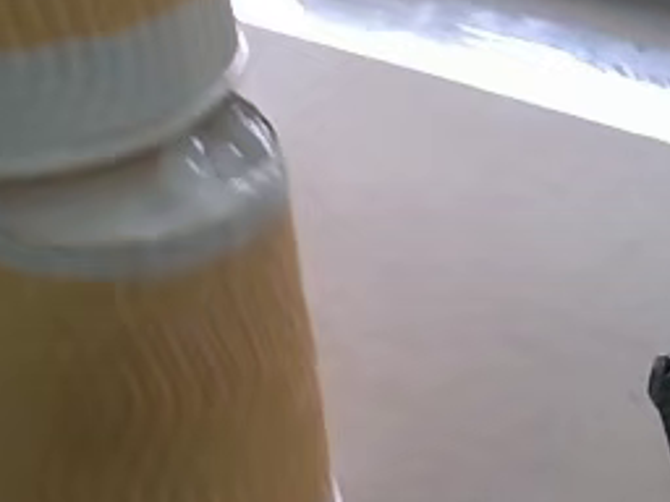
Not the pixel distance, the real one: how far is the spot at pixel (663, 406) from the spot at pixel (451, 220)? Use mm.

about 179 mm

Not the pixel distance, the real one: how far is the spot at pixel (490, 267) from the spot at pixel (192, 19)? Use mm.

about 143 mm

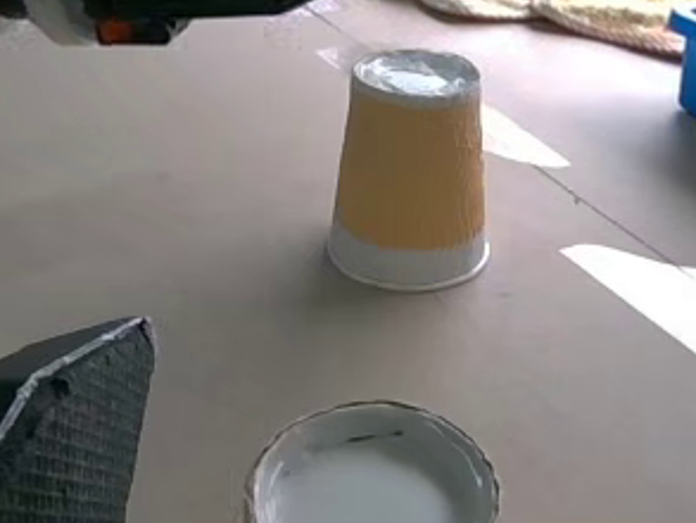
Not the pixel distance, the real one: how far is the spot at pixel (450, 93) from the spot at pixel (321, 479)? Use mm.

about 194 mm

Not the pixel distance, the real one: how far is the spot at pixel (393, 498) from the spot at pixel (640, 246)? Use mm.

about 255 mm

